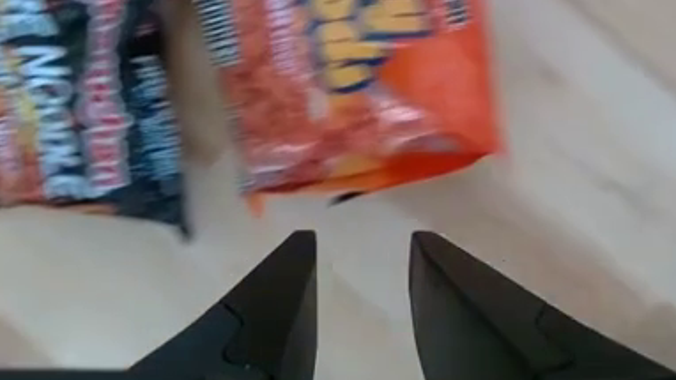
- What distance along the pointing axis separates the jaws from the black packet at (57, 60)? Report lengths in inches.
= 5.1
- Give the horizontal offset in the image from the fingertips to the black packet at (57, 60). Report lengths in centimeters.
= 11.1 to the left
